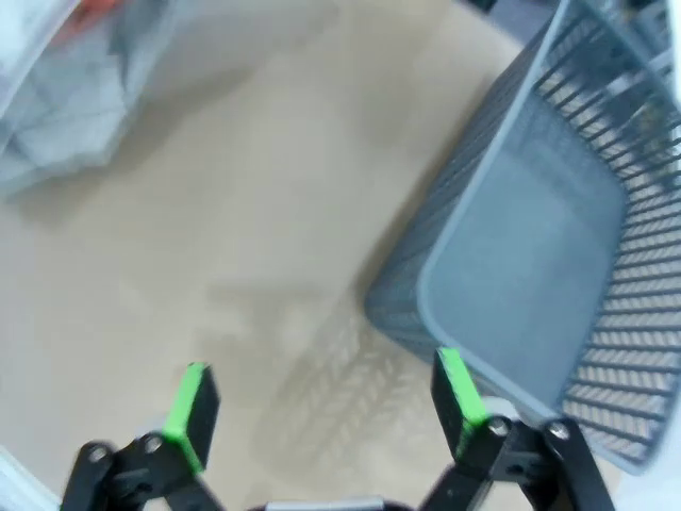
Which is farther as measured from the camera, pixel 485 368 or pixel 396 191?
pixel 396 191

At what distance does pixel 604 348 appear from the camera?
27.6 centimetres

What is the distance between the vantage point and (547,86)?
31.3 centimetres

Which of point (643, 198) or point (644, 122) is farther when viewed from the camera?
point (643, 198)

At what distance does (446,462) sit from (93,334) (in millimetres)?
280

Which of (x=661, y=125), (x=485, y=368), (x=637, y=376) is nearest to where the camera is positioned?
(x=485, y=368)

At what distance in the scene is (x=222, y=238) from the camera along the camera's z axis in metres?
0.257

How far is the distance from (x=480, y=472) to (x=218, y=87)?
0.971 ft

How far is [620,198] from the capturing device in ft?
1.106

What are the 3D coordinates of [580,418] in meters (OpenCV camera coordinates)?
(0.196, 0.127, 0.256)

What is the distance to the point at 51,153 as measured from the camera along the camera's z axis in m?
0.216

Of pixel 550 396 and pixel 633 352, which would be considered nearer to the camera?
pixel 633 352

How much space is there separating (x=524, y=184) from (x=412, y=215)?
0.374ft

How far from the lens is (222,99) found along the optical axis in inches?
10.58

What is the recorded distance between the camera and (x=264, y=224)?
26.4cm

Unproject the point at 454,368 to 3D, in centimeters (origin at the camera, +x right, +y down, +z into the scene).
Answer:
(3.7, 3.4, 11.8)

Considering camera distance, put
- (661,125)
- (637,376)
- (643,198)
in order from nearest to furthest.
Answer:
1. (637,376)
2. (661,125)
3. (643,198)

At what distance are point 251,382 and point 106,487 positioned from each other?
0.581ft

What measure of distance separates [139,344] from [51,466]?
0.447 ft

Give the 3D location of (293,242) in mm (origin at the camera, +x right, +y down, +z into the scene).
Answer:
(-33, -15, 266)

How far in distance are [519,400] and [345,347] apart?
0.135 metres

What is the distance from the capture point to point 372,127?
29.0 cm

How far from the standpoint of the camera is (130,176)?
0.248 meters
